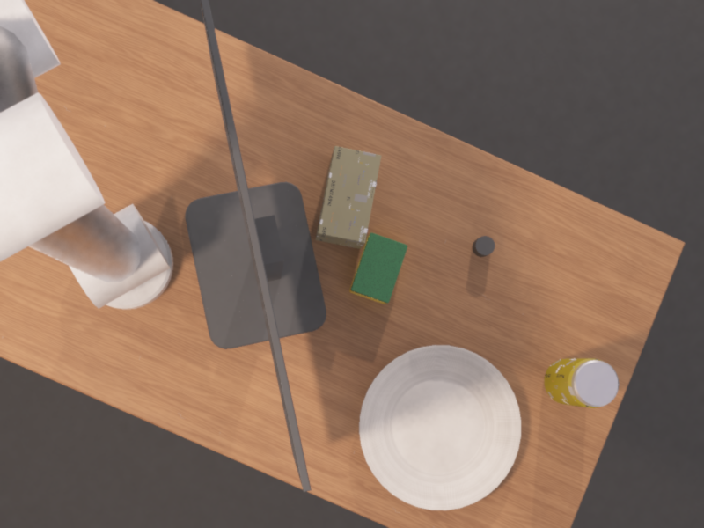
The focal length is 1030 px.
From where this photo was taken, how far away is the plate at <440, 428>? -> 1.48 meters
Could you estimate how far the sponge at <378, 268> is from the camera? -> 1.46 meters
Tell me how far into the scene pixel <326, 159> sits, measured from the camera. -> 1.51 meters
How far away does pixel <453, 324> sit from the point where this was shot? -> 1.50 meters
